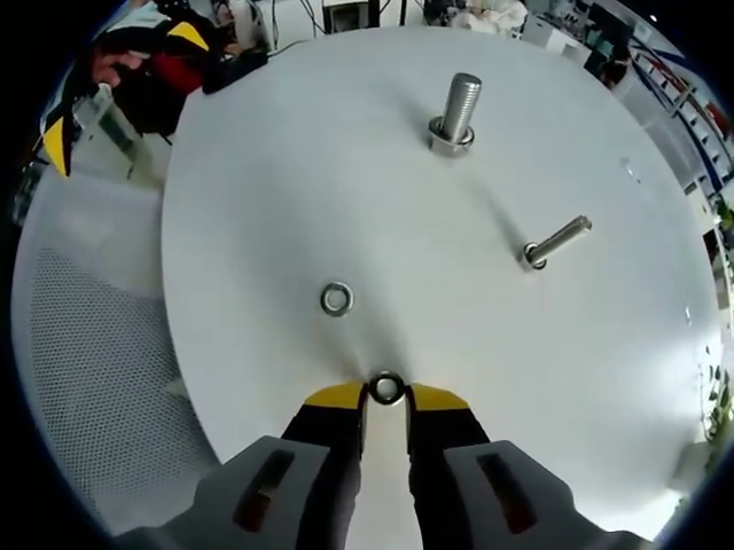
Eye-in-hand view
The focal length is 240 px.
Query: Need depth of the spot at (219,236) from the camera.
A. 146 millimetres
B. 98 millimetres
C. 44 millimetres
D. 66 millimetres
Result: A. 146 millimetres
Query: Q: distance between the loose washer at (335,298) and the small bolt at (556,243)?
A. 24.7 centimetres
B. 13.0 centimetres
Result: B. 13.0 centimetres
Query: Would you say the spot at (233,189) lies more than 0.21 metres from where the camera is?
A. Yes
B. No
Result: B. No
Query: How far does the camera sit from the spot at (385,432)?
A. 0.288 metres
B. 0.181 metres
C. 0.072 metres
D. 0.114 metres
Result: D. 0.114 metres
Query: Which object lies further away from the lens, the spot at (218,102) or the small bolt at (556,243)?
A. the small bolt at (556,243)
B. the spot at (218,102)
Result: B. the spot at (218,102)
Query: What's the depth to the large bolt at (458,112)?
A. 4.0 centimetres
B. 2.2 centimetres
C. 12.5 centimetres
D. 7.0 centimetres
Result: C. 12.5 centimetres
